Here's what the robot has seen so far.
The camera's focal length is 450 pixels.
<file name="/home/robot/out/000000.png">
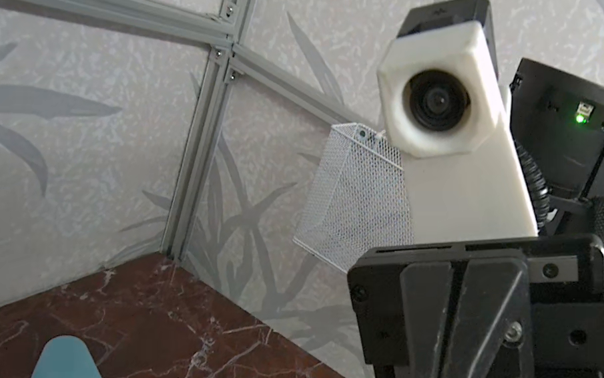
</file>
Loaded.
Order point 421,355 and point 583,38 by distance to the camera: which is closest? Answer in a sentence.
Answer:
It's point 421,355.
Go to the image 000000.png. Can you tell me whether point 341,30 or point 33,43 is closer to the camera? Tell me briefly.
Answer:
Should be point 33,43.
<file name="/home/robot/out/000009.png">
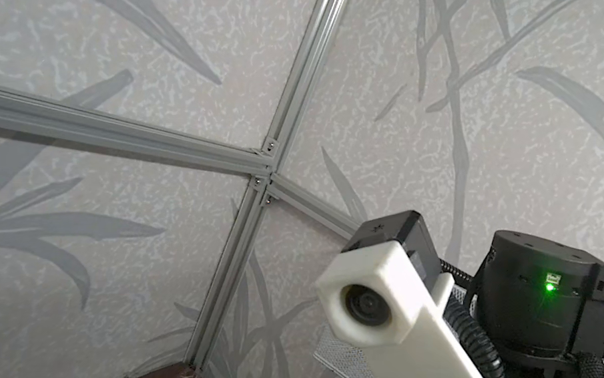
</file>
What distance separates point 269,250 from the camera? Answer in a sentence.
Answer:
Its depth is about 86.6 cm.
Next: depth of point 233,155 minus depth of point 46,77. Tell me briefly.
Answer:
Approximately 21.9 cm.
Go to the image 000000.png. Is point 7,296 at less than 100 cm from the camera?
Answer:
yes
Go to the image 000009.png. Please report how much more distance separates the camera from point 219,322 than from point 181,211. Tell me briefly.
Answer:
by 13.9 cm
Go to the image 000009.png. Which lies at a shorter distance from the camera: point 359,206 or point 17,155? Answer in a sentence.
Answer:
That's point 17,155.
